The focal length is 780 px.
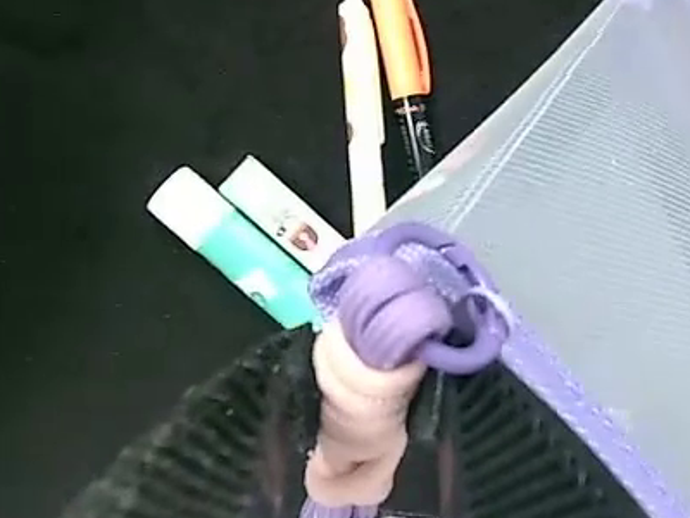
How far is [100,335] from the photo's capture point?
28.3cm

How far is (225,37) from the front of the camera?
0.280 m

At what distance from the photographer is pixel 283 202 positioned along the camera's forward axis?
274 mm

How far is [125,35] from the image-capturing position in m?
0.279

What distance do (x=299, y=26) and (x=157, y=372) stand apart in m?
0.133

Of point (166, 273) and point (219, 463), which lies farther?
point (166, 273)

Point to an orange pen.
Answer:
(401, 59)

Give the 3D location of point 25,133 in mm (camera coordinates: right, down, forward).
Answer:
(-110, -43, 280)

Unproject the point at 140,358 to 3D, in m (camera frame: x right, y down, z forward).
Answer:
(-0.071, 0.035, 0.284)

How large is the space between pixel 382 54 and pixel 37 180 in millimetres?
128

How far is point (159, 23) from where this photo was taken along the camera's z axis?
0.916 ft

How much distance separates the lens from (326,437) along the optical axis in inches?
4.98

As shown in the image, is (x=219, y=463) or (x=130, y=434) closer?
(x=219, y=463)

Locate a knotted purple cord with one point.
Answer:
(404,304)

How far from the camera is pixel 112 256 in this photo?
28.2 cm

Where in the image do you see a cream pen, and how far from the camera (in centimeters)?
[363,101], 27.7 centimeters

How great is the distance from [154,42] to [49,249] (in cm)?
8.1

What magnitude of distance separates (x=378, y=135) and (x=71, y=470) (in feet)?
0.520

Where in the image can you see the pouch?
(654, 223)

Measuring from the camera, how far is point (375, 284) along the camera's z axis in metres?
0.112
